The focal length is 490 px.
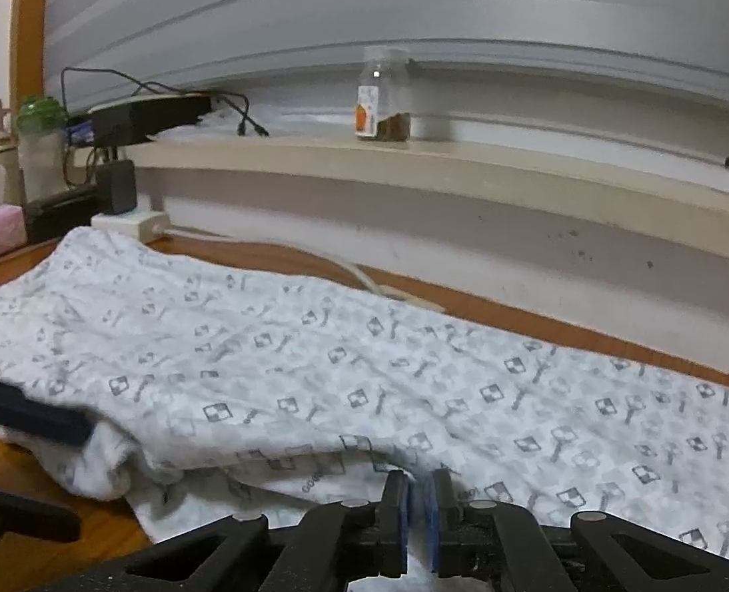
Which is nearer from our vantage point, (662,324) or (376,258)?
(662,324)

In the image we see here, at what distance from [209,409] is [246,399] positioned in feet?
0.199

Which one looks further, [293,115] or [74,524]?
[293,115]

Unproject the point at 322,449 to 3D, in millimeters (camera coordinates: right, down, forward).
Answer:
(-14, 48, 152)

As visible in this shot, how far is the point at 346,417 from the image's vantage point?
0.687ft

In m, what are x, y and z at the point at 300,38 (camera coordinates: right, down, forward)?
(-0.076, -0.284, 0.498)

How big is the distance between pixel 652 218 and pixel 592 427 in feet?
0.428

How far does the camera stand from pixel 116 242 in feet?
1.551

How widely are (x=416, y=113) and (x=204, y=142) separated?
21.4 cm

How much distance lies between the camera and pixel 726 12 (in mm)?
256

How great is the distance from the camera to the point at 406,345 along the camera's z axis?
28.7 centimetres

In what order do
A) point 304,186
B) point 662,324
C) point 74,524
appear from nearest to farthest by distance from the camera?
1. point 74,524
2. point 662,324
3. point 304,186

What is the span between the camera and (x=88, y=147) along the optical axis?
70.6cm

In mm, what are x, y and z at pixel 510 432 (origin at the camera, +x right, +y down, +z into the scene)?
(65, 61, 213)

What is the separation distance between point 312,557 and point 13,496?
12.2 centimetres

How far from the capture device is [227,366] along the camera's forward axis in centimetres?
26.3

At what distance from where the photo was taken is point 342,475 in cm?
15.4

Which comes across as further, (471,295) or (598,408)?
(471,295)

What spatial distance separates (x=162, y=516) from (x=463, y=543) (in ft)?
0.433

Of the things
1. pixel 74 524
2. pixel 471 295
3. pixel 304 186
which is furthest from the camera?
pixel 304 186

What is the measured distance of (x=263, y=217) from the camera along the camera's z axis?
20.28 inches

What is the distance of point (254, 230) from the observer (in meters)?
0.527
